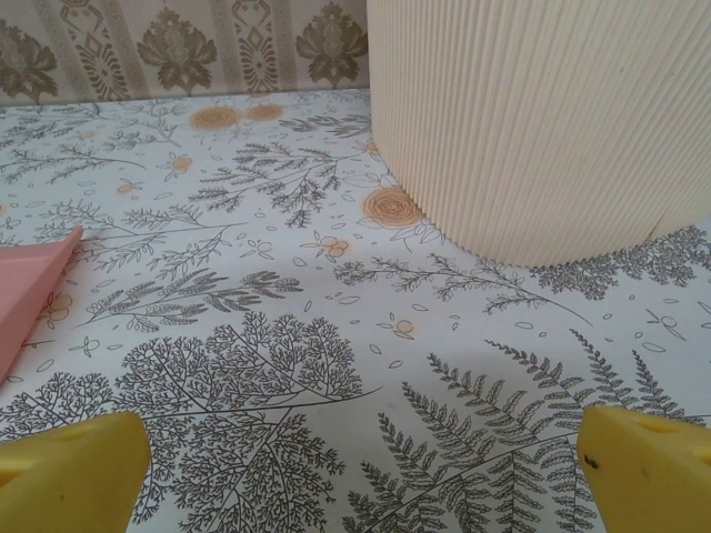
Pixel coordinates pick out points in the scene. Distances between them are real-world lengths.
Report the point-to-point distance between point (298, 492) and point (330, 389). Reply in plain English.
distance from point (298, 492) to point (330, 389) is roughly 1.7 inches

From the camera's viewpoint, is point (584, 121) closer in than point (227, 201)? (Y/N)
Y

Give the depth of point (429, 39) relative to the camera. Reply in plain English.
Point (429, 39) sits 7.9 inches from the camera.

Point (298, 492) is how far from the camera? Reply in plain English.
Point (298, 492) has a depth from the camera of 6.3 inches.

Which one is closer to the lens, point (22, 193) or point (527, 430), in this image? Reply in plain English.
Looking at point (22, 193) and point (527, 430), the camera sits closer to point (527, 430).

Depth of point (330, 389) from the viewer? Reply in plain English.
Measured from the camera, point (330, 389) is 7.4 inches away.

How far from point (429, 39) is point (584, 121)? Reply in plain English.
distance from point (584, 121) to point (429, 39) is roughly 3.1 inches

